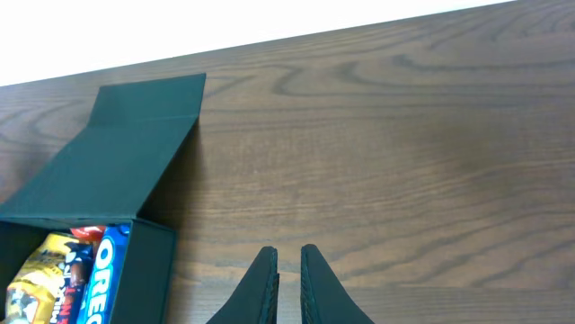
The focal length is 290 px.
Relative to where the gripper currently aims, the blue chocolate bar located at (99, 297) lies 179 millimeters left and 164 millimeters down.
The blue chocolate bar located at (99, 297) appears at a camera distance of 277 millimeters.
